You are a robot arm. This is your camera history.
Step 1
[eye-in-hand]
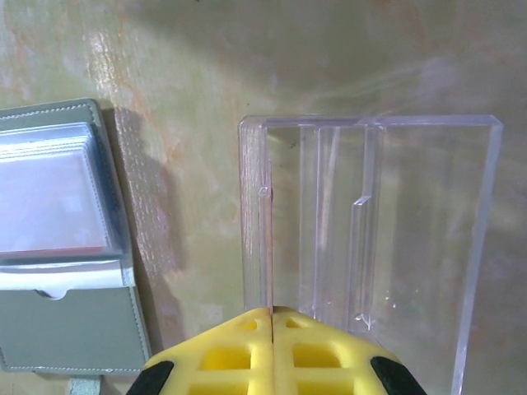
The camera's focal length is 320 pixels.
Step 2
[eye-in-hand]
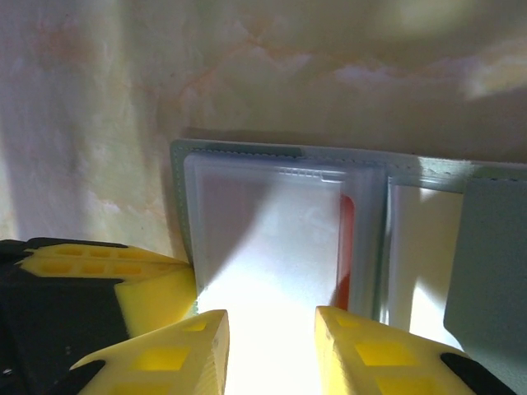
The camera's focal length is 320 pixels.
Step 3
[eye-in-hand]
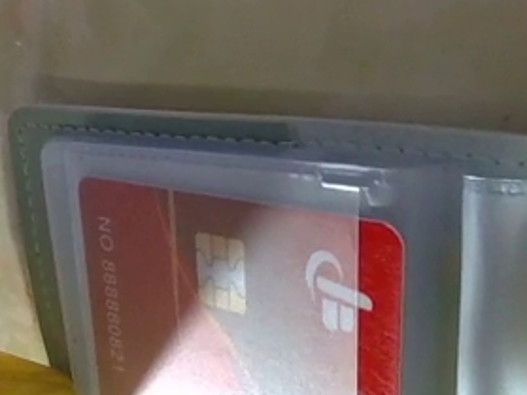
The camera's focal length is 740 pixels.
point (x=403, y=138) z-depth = 3.7 inches
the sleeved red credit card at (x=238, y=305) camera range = 4.3 inches
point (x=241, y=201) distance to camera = 4.1 inches
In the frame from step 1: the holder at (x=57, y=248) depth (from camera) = 6.7 inches
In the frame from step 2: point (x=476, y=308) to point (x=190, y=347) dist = 2.6 inches
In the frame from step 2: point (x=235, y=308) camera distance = 4.6 inches
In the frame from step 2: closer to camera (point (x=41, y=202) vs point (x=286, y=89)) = point (x=286, y=89)
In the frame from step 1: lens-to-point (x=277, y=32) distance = 5.6 inches
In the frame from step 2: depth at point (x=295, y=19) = 3.6 inches
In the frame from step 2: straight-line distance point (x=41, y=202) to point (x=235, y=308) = 8.3 inches
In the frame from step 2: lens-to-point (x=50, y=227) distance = 9.7 inches
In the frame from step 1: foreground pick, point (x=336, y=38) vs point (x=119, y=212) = point (x=336, y=38)
